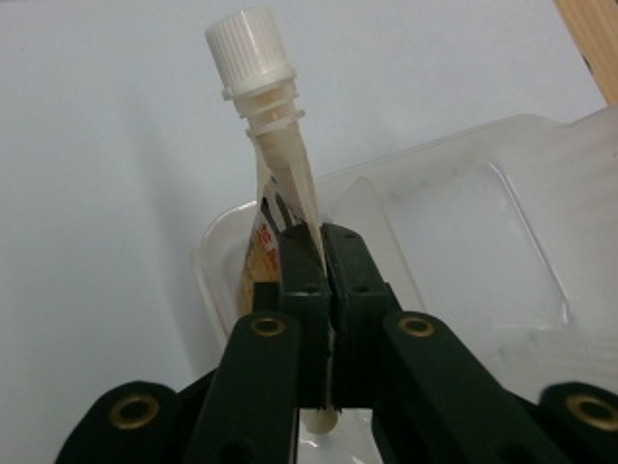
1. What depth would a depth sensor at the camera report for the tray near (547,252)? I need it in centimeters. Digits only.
29.1
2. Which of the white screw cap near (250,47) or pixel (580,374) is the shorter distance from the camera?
white screw cap near (250,47)
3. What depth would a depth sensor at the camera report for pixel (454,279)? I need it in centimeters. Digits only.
27.7
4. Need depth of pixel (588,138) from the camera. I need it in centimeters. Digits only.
24.4
